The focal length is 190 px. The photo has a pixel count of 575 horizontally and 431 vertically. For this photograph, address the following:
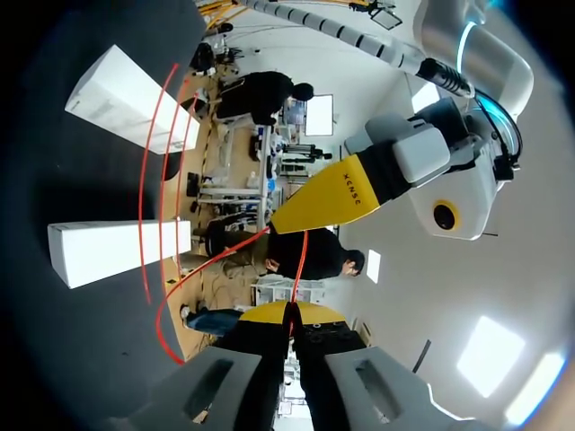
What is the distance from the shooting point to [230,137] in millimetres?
2262

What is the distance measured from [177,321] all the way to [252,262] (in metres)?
0.993

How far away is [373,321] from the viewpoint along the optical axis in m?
2.970

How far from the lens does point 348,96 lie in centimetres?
301.0

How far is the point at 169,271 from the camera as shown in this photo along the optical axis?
4.460 ft

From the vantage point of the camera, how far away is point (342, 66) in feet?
7.010

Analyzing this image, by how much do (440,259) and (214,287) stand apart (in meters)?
2.806

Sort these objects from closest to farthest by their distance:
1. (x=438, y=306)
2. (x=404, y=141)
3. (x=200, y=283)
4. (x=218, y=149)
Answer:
(x=404, y=141), (x=438, y=306), (x=200, y=283), (x=218, y=149)

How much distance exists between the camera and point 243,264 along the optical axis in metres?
1.525

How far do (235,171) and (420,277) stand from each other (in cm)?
320.8

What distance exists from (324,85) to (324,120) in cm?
130.4

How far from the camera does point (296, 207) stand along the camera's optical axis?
0.281 feet

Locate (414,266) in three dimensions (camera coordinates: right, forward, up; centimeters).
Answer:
(160.2, 205.5, -60.6)

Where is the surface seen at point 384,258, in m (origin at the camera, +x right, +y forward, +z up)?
(1.623, 2.993, -0.669)

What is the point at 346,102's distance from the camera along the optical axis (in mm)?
3248

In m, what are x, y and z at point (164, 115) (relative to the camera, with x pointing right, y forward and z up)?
(-0.209, 0.223, 0.171)

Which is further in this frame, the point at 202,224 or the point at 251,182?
the point at 251,182

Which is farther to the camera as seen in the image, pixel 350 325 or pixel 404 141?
pixel 350 325

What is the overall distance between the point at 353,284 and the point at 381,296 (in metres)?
1.615

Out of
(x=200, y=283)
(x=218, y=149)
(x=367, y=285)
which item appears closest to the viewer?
(x=200, y=283)

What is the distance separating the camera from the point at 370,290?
341.6cm

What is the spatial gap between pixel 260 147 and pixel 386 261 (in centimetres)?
325.8

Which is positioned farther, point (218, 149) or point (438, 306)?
point (218, 149)
